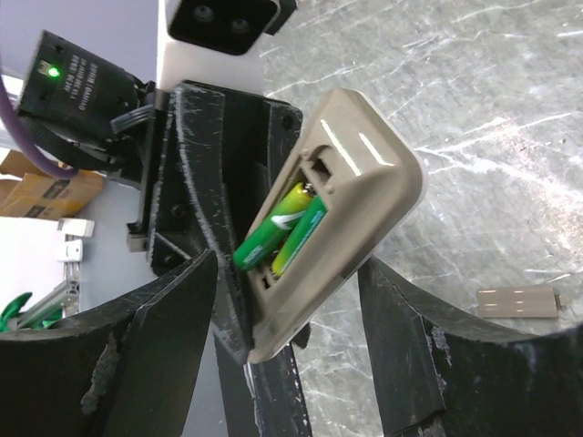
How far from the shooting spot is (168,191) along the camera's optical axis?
0.178 m

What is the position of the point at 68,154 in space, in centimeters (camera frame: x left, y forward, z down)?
(14.6, 22.6, -4.0)

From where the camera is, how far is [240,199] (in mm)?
204

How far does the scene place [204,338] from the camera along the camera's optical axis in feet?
0.438

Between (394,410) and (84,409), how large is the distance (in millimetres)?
71

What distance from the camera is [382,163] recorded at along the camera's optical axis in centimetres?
10.1

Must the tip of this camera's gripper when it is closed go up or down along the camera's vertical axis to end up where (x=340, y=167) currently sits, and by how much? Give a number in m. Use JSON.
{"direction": "up", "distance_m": 0.033}

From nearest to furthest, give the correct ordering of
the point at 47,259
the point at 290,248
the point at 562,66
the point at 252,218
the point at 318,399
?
the point at 290,248
the point at 252,218
the point at 562,66
the point at 318,399
the point at 47,259

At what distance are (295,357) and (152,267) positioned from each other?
0.856ft

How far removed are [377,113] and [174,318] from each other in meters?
0.087

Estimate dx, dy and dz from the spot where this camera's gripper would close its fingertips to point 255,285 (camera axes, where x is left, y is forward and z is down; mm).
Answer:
(13, 4, 11)

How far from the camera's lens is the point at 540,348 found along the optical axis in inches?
1.58

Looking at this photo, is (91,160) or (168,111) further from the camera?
(91,160)

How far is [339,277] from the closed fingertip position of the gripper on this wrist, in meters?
0.031

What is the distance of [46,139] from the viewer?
212 mm

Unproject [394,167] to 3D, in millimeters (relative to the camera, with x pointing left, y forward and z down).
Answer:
(-27, 99, -14)

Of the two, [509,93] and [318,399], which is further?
[318,399]

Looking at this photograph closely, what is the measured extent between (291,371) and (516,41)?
1.341 ft

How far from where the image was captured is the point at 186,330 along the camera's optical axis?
11.3cm

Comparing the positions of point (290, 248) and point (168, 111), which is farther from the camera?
point (168, 111)

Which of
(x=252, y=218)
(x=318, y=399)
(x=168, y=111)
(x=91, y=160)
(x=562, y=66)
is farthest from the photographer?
(x=318, y=399)

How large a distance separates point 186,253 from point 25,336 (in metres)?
0.123

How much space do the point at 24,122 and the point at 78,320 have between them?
0.587 feet

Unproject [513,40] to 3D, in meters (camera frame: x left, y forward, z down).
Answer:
(-0.207, 0.340, -0.169)

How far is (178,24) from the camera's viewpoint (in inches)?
6.28

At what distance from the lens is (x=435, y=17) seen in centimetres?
39.6

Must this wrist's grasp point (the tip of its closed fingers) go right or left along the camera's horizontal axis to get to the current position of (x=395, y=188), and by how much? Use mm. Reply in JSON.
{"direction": "right", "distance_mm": 33}
